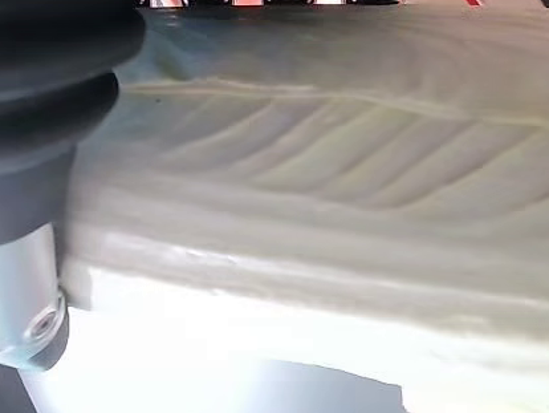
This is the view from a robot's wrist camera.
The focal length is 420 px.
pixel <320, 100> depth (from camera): 3.0 inches
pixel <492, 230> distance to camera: 3.0 inches
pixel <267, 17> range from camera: 3.5 inches
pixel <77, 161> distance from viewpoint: 3.1 inches
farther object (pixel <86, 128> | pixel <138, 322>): pixel <138, 322>
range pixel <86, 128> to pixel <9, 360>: 2.3 inches
